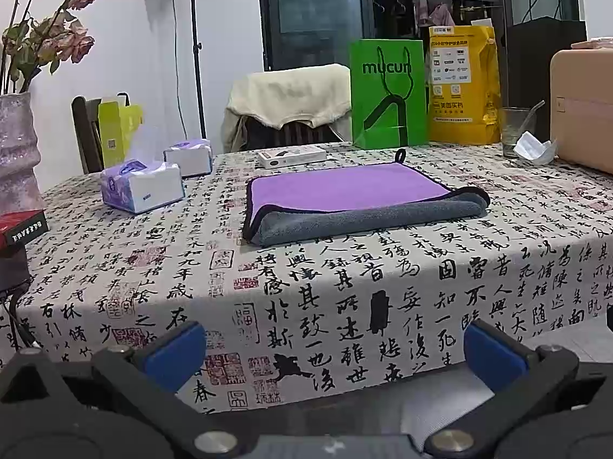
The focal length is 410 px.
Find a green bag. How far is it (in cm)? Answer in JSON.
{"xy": [387, 70], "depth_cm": 91.6}
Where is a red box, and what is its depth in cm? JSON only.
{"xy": [13, 228], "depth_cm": 44.9}
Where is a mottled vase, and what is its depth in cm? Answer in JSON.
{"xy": [5, 118], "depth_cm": 53.0}
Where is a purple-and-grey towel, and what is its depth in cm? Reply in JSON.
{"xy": [366, 189], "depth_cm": 60.4}
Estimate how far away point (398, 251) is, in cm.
39.3
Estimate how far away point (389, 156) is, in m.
0.877
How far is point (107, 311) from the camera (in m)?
0.318
